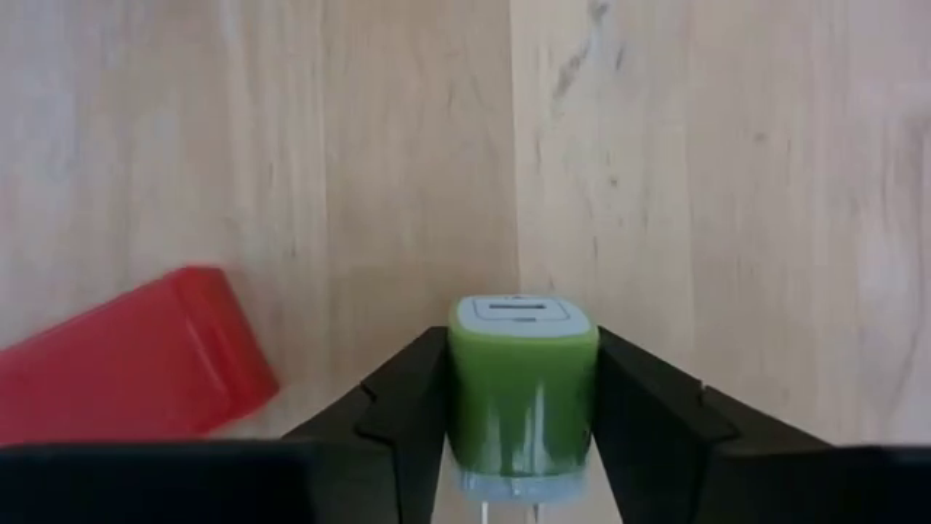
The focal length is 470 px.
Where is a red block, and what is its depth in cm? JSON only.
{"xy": [124, 370], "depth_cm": 9.2}
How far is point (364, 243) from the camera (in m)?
0.11
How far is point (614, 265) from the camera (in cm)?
11.9
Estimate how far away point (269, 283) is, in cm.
11.1
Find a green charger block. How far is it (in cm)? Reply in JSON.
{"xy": [520, 382], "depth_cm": 8.4}
